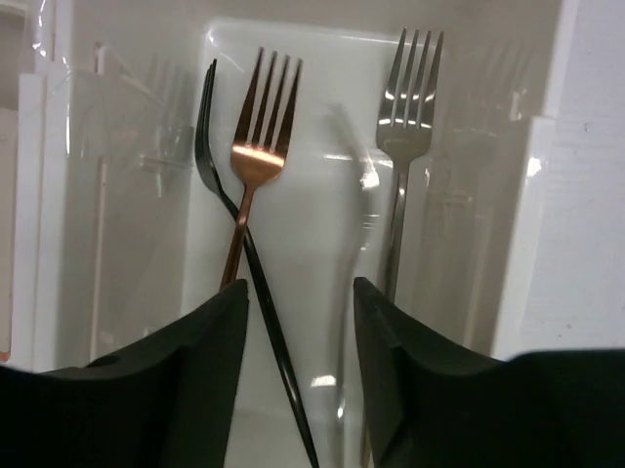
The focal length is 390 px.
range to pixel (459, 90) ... 6.5 inches
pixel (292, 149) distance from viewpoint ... 7.8 inches
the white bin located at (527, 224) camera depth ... 4.2 inches
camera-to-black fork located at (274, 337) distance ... 8.0 inches
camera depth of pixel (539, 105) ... 4.1 inches
